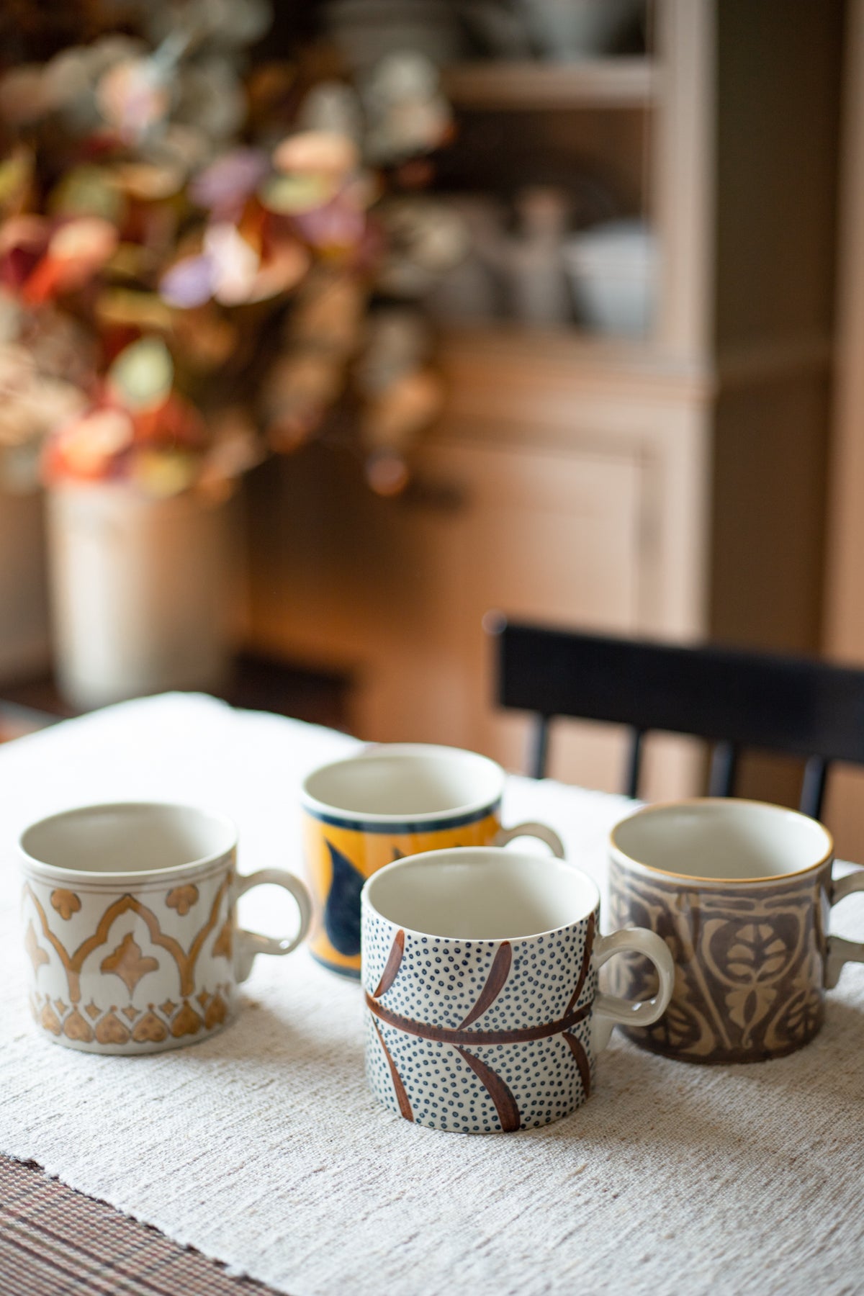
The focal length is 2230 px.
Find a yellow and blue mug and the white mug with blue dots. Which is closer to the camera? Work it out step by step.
Yellow and blue mug: pixel (393, 827), depth ≈ 90.6 cm
White mug with blue dots: pixel (491, 986), depth ≈ 80.3 cm
Compare the depths: 80.3 < 90.6
Answer: white mug with blue dots
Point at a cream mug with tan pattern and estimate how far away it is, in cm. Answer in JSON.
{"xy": [139, 924], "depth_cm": 85.6}
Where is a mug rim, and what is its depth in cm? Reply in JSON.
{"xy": [492, 855], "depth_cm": 88.0}
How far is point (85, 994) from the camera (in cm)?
86.6
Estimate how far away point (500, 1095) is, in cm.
81.7
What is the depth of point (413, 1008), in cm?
81.2
